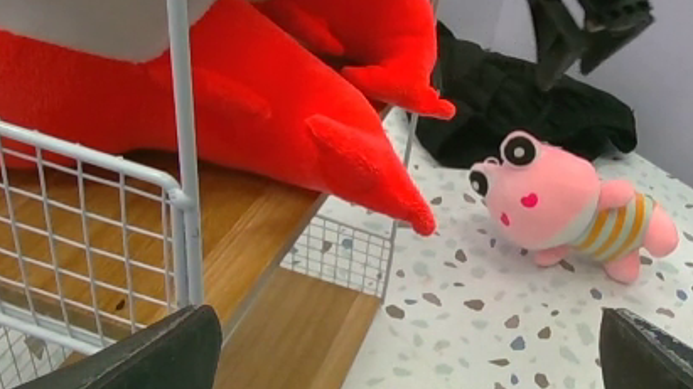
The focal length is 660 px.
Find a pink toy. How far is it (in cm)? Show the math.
Pixel: (547, 197)
Endpoints: (472, 167), (638, 250)
Size in the image = √((638 − 472)² + (250 − 167)²) = 186 px
True size ≈ 18.5 cm
Distance = focal length × true size ÷ size in the image = 660 × 18.5 ÷ 186 = 65.6 cm
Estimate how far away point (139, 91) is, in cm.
23.3
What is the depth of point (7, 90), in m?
0.209
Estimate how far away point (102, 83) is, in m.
0.225
